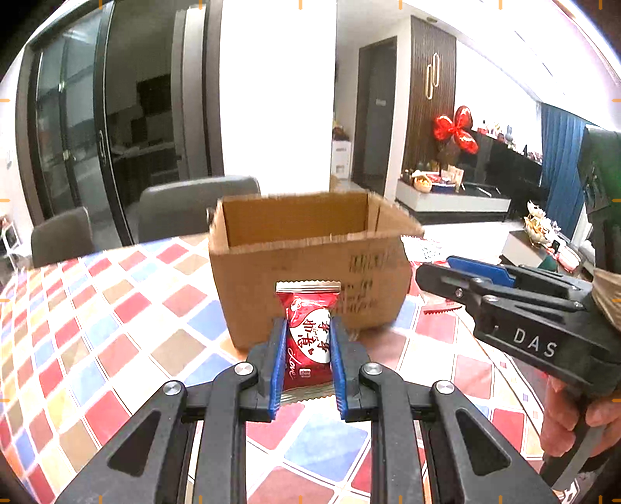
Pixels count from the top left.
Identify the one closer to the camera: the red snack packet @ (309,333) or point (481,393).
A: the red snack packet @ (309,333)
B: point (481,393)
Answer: A: the red snack packet @ (309,333)
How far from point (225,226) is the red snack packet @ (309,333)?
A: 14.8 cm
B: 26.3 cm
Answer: B: 26.3 cm
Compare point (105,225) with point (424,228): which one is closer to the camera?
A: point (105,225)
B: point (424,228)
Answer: A: point (105,225)
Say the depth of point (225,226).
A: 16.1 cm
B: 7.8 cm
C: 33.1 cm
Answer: C: 33.1 cm
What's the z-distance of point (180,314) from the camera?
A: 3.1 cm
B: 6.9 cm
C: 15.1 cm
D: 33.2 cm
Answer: D: 33.2 cm
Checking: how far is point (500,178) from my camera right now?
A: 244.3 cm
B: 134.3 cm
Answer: A: 244.3 cm
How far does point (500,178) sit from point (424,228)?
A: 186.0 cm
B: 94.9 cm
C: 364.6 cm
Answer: A: 186.0 cm
